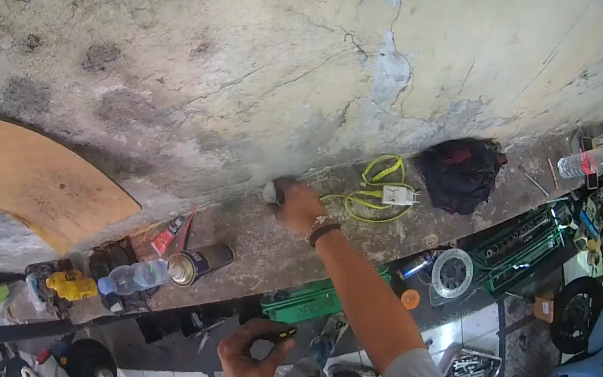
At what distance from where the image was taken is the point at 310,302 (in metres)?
1.140

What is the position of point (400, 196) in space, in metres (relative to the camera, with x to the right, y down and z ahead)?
(0.215, 0.014, 0.565)

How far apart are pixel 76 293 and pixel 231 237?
57.0cm

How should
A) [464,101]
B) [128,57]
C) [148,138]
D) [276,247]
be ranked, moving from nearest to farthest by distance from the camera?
[128,57] < [148,138] < [464,101] < [276,247]

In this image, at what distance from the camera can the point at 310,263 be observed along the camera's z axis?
59.8cm

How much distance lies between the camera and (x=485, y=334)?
113.1cm

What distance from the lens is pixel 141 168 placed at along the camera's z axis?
36.7cm

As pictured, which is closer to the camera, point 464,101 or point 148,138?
point 148,138

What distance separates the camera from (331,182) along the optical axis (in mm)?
612

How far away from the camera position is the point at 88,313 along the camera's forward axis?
0.667 meters

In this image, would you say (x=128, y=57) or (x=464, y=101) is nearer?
(x=128, y=57)

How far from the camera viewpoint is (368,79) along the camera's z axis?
304mm

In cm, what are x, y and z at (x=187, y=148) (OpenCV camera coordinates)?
(-15.9, -6.0, 35.7)

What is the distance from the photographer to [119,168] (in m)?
0.345

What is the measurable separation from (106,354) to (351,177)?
2.015m

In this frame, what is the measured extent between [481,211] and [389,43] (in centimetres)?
51.1

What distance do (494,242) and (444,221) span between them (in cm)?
78.7

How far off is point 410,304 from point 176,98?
4.070 feet

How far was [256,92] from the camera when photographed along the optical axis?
0.285 meters

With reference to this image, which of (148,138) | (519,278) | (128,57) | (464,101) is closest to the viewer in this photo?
(128,57)

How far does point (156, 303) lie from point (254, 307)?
0.589 metres

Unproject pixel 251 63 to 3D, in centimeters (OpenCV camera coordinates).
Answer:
(-4.6, -12.0, 23.6)

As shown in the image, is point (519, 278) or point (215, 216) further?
point (519, 278)
